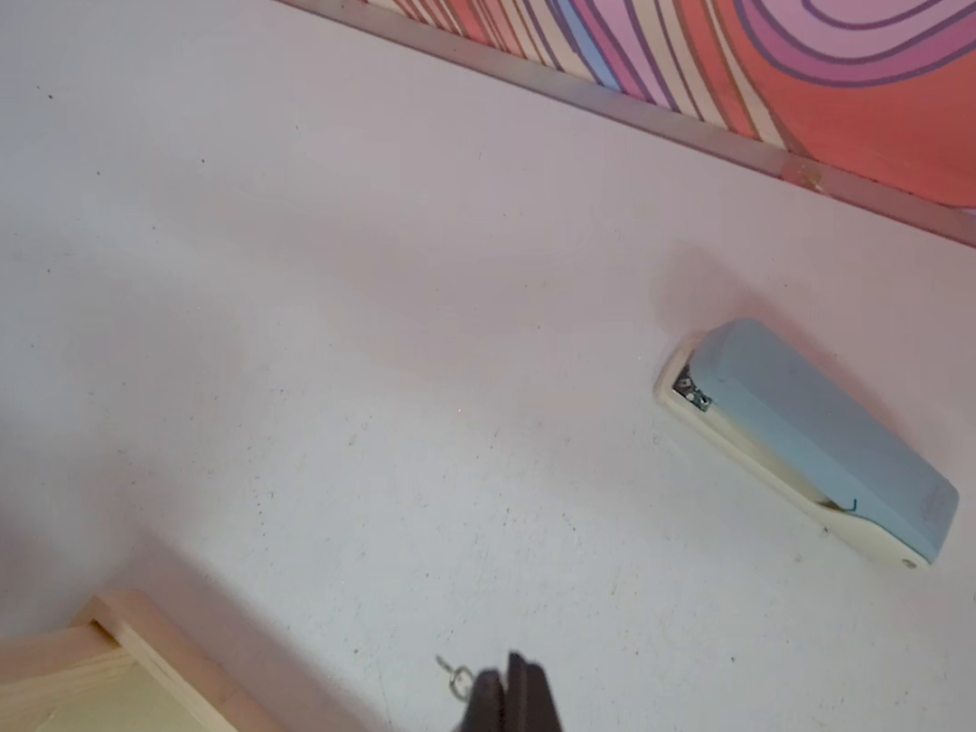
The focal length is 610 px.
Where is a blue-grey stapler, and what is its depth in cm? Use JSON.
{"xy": [752, 395], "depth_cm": 28.1}
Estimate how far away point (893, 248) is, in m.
0.378
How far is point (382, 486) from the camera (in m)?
0.314
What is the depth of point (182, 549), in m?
0.299
